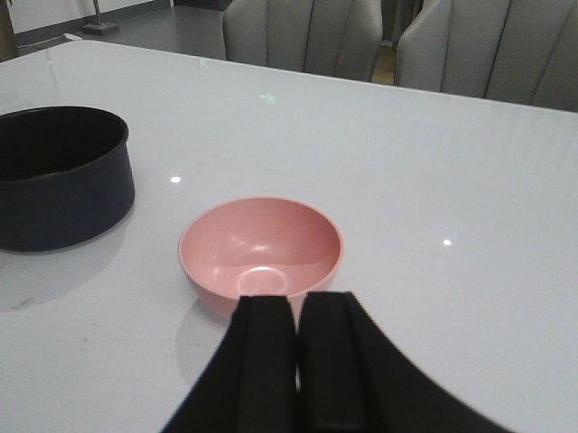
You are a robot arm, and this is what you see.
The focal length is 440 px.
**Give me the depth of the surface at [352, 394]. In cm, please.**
The surface at [352, 394] sits about 7.4 cm away.

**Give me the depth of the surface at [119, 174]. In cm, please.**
The surface at [119, 174] sits about 46.1 cm away.

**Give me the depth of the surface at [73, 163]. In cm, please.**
The surface at [73, 163] sits about 54.7 cm away.

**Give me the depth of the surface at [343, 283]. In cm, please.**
The surface at [343, 283] sits about 41.0 cm away.

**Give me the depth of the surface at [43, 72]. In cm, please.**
The surface at [43, 72] sits about 87.4 cm away.

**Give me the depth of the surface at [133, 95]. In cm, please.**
The surface at [133, 95] sits about 78.5 cm away.

